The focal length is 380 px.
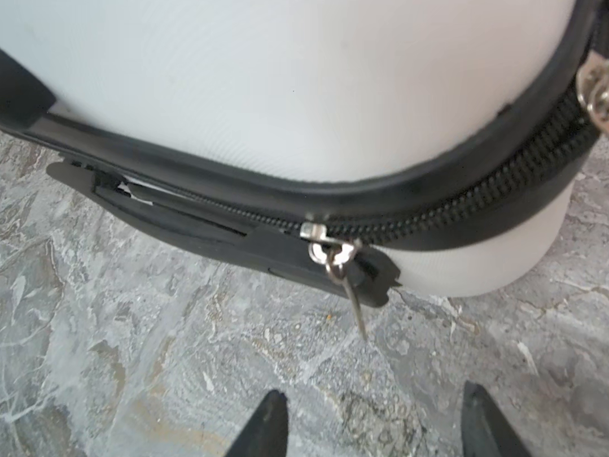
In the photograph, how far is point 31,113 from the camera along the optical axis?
105 millimetres

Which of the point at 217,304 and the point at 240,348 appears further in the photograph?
the point at 217,304

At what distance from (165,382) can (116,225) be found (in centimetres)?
14.0

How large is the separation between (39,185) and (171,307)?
0.820 feet

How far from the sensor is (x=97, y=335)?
0.28 meters

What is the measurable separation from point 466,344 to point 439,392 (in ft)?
0.07

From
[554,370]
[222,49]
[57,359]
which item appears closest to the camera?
[222,49]

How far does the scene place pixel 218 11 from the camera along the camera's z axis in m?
0.06

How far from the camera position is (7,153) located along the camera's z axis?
1.609ft

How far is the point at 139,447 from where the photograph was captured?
0.22m

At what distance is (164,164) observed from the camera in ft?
0.34

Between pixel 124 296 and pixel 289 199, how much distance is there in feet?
0.76

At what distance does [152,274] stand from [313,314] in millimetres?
129

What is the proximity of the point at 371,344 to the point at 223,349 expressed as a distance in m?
0.09

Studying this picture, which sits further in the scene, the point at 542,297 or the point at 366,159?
the point at 542,297

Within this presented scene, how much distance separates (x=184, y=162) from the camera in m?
0.10

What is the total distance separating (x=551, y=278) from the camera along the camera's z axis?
153 mm

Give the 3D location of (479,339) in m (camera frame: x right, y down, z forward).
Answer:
(0.077, 0.045, 0.159)

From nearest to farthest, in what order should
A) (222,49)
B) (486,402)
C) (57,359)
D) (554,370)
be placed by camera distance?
1. (222,49)
2. (486,402)
3. (554,370)
4. (57,359)

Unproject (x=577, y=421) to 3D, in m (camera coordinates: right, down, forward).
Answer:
(0.101, 0.067, 0.131)

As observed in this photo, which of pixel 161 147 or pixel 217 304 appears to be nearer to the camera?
pixel 161 147

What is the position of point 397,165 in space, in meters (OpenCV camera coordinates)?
(0.018, -0.011, 0.070)

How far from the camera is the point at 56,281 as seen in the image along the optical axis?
12.82 inches
